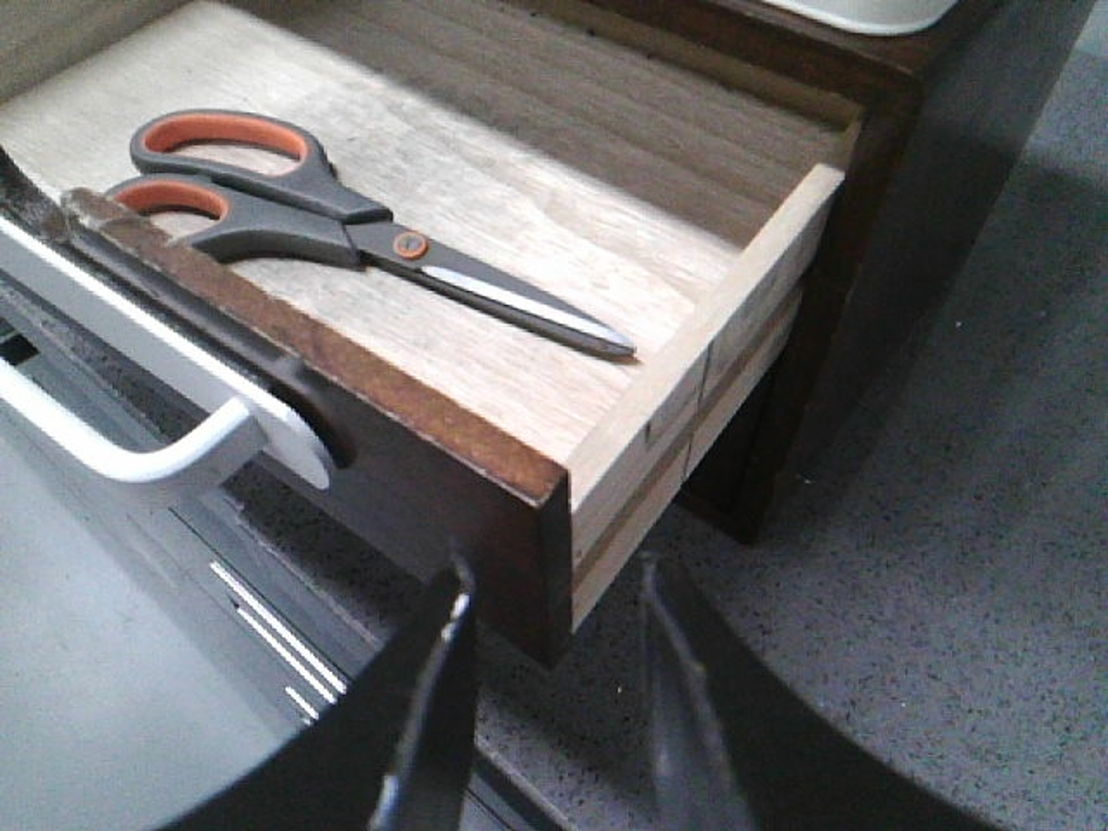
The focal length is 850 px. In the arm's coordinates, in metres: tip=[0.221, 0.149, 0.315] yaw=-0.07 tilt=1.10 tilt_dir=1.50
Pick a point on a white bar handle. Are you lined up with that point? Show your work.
White bar handle: at (132, 464)
Spot straight below the gripper: (568, 811)
Gap right in the image ≈ -0.090 m
Gap up in the image ≈ 0.057 m
Image right, in the arm's axes = (cos(yaw), sin(yaw)) = (cos(-0.07), sin(-0.07)) = (0.998, -0.070)
Image up, in the arm's axes = (-sin(yaw), cos(yaw)) = (0.070, 0.998)
Move = gap right · image right + gap up · image up = -0.090 · (0.998, -0.070) + 0.057 · (0.070, 0.998) = (-0.086, 0.063) m
New position = tip + move = (0.221, 0.149) + (-0.086, 0.063) = (0.135, 0.212) m
Length of the move = √((-0.086)² + 0.063²) = 0.107 m
Lined up (within 0.02 m)? 0.107 ≥ 0.02, so no
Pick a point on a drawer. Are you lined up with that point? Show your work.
Drawer: at (435, 435)
Spot straight below the gripper: (568, 811)
Gap right in the image ≈ -0.023 m
Gap up in the image ≈ 0.043 m
Image right, in the arm's axes = (cos(yaw), sin(yaw)) = (cos(-0.07), sin(-0.07)) = (0.998, -0.070)
Image up, in the arm's axes = (-sin(yaw), cos(yaw)) = (0.070, 0.998)
Move = gap right · image right + gap up · image up = -0.023 · (0.998, -0.070) + 0.043 · (0.070, 0.998) = (-0.020, 0.045) m
New position = tip + move = (0.221, 0.149) + (-0.020, 0.045) = (0.201, 0.194) m
Length of the move = √((-0.020)² + 0.045²) = 0.049 m
Lined up (within 0.02 m)? 0.049 ≥ 0.02, so no
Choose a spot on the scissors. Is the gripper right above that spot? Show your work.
Scissors: at (348, 215)
Spot straight below the gripper: (568, 811)
Gap right in the image ≈ -0.066 m
Gap up in the image ≈ 0.176 m
Image right, in the arm's axes = (cos(yaw), sin(yaw)) = (cos(-0.07), sin(-0.07)) = (0.998, -0.070)
Image up, in the arm's axes = (-sin(yaw), cos(yaw)) = (0.070, 0.998)
Move = gap right · image right + gap up · image up = -0.066 · (0.998, -0.070) + 0.176 · (0.070, 0.998) = (-0.054, 0.180) m
New position = tip + move = (0.221, 0.149) + (-0.054, 0.180) = (0.167, 0.329) m
Length of the move = √((-0.054)² + 0.180²) = 0.188 m
Lined up (within 0.02 m)? 0.188 ≥ 0.02, so no
